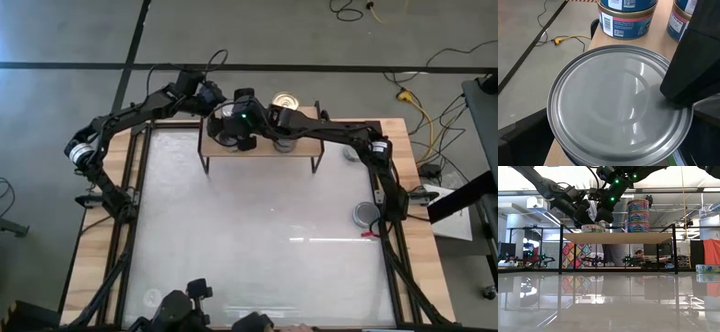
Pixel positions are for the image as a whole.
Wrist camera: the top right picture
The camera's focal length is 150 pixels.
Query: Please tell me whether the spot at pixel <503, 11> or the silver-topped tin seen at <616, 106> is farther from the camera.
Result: The spot at pixel <503, 11>
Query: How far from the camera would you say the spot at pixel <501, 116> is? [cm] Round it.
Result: 118 cm
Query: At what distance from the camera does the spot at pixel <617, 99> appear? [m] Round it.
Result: 0.09 m
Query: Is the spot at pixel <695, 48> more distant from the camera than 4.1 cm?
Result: Yep
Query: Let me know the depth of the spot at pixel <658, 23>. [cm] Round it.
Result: 25 cm
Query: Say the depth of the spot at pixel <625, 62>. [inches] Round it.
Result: 4 in
